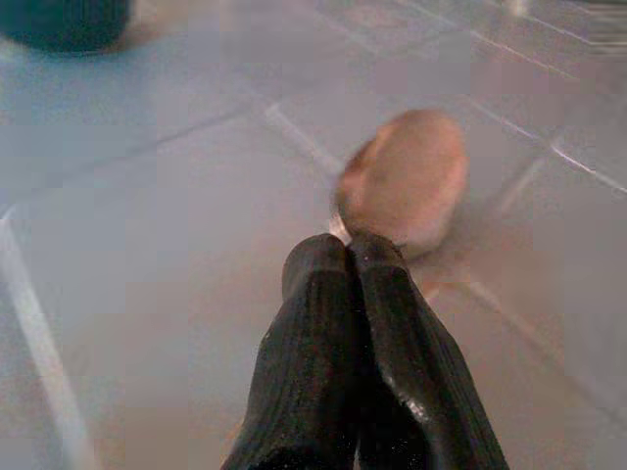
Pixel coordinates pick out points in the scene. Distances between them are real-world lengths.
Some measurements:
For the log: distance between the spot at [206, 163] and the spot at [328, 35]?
15.1 cm
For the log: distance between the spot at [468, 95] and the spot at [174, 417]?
21.3 cm
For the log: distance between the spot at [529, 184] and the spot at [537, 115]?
7.2 cm
